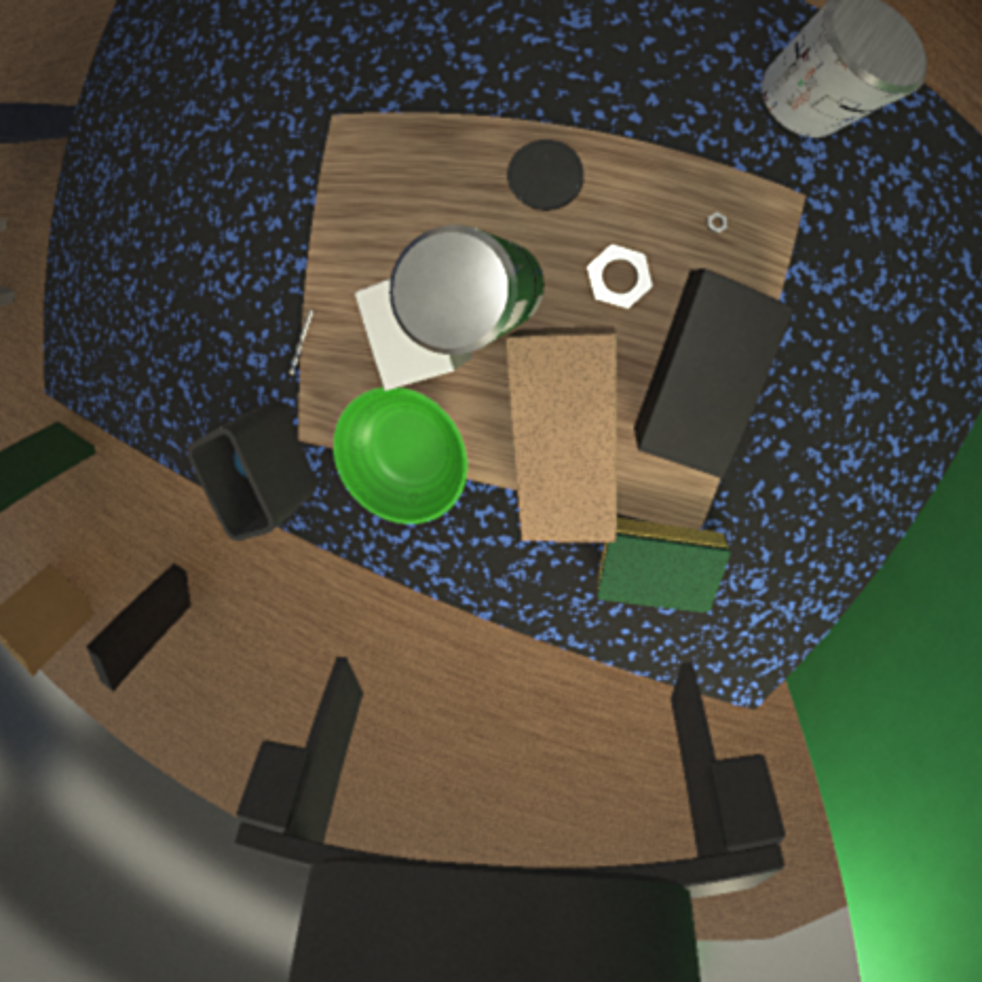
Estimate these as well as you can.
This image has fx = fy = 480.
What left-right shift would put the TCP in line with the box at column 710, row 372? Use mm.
Right by 111 mm.

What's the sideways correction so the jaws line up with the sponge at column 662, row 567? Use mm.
Right by 99 mm.

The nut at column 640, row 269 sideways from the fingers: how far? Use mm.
Right by 70 mm.

